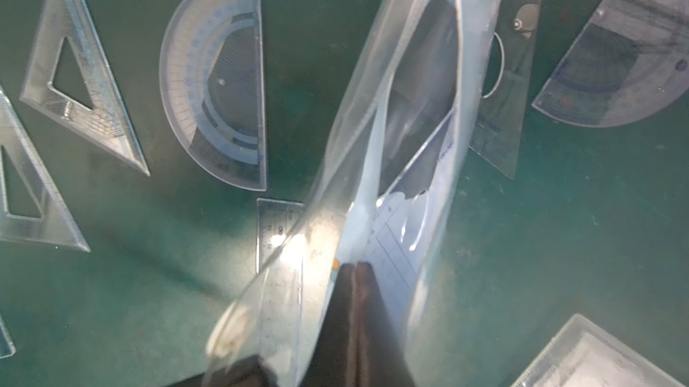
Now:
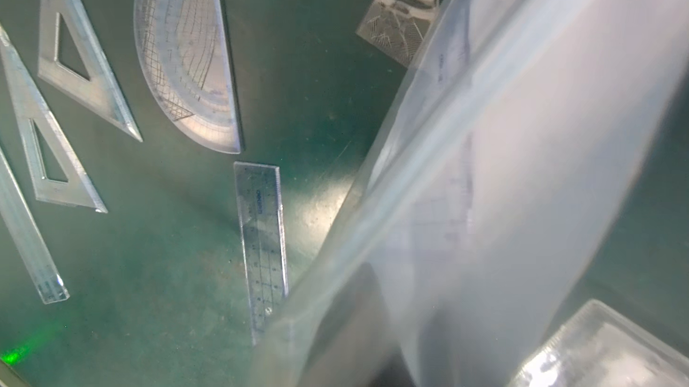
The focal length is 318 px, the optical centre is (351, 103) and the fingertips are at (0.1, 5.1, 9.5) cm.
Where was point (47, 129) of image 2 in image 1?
[22, 158]
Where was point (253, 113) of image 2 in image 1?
[284, 154]
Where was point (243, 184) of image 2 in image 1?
[265, 220]
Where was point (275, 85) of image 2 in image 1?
[310, 128]
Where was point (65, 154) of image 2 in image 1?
[42, 186]
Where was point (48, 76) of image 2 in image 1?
[34, 101]
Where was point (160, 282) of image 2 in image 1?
[148, 327]
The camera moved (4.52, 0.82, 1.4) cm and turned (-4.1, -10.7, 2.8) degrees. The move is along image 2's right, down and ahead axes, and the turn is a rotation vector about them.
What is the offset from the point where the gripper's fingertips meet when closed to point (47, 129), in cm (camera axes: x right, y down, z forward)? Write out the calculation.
Match in image 1: (22, 158)
Lens distortion: small
Corrected for the turn = (22, 158) rotated by (4.1, 10.7, -2.8) degrees = (130, 141)
Parallax in x = 130 − 47 = 83 px
Pixels from centre = 130 − 351 = -221 px
Depth = (focal length × move right − pixels from centre × move ahead) / parallax = (318 × 4.52 − (-221) × 1.4) / 83 = (1437.36 − (-309.4)) / 83 = 1746.76 / 83 = 21.0 cm
Right of the camera = (x − centre x) × depth / focal length = (47 − 351) × 21.0 / 318 = -20.1 cm
Down from the camera = (y − centre y) × depth / focal length = (129 − 103) × 21.0 / 318 = 1.7 cm
From the fingertips = (right, down, depth) − fingertips = (-20.1, 1.7, 21.0) − (0.1, 5.1, 9.5) = (-20.2, -3.4, 11.5) cm
Between the fingers? no
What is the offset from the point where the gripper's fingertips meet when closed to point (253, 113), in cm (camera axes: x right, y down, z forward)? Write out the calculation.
Match in image 1: (284, 154)
Lens distortion: small
Corrected for the turn = (284, 154) rotated by (4.1, 10.7, -2.8) degrees = (347, 132)
Parallax in x = 347 − 253 = 94 px
Pixels from centre = 347 − 351 = -4 px
Depth = (focal length × move right − pixels from centre × move ahead) / parallax = (318 × 4.52 − (-4) × 1.4) / 94 = (1437.36 − (-5.6)) / 94 = 1442.96 / 94 = 15.4 cm
Right of the camera = (x − centre x) × depth / focal length = (253 − 351) × 15.4 / 318 = -4.7 cm
Down from the camera = (y − centre y) × depth / focal length = (113 − 103) × 15.4 / 318 = 0.5 cm
From the fingertips = (right, down, depth) − fingertips = (-4.7, 0.5, 15.4) − (0.1, 5.1, 9.5) = (-4.8, -4.6, 5.9) cm
Between the fingers? no
